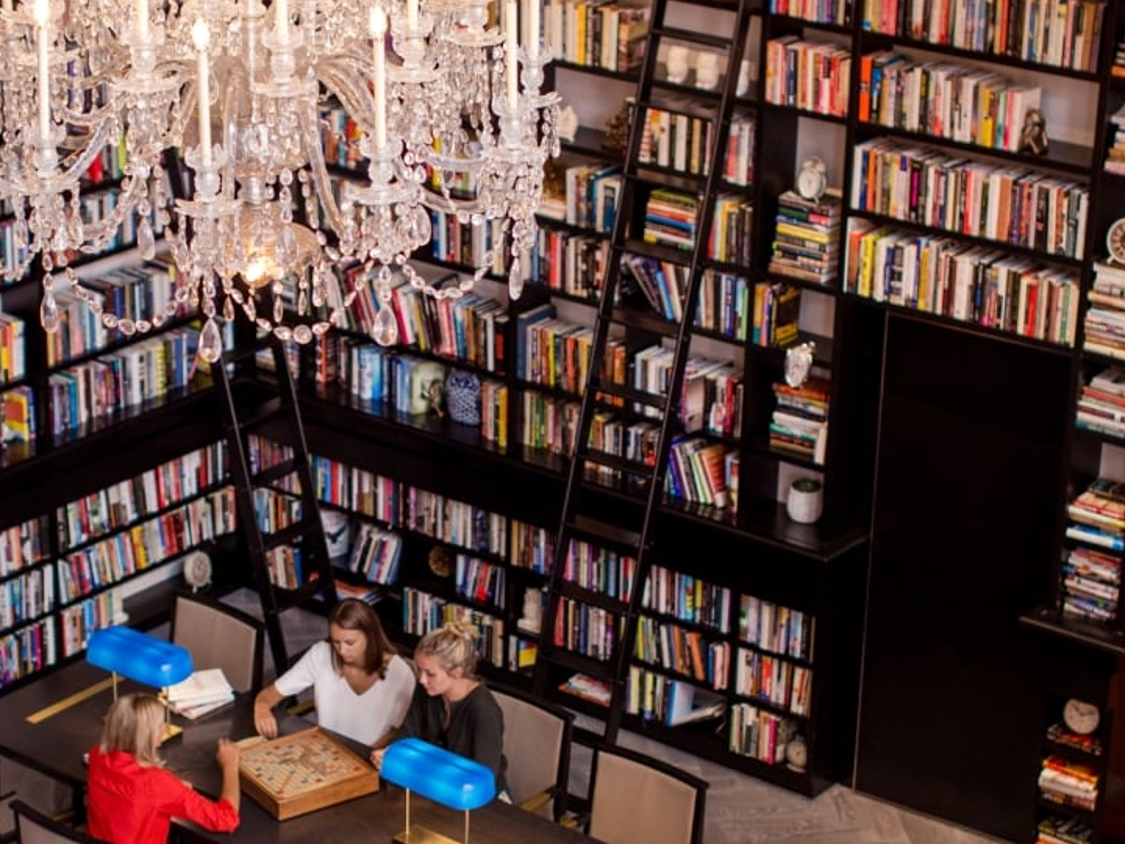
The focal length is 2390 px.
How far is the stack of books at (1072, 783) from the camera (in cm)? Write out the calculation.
Endpoints: (1038, 774), (1099, 793)
True size ≈ 23.8 cm
Size in the image = √((1099 - 1038)² + (793 - 774)²) = 64 px
Distance = focal length · true size / size in the image = 2390 · 23.8 / 64 = 888.8 cm
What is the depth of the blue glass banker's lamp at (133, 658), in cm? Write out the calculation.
Endpoints: (88, 639), (190, 675)
True size ≈ 38.2 cm
Size in the image = √((190 - 88)² + (675 - 639)²) = 108 px
Distance = focal length · true size / size in the image = 2390 · 38.2 / 108 = 845.4 cm
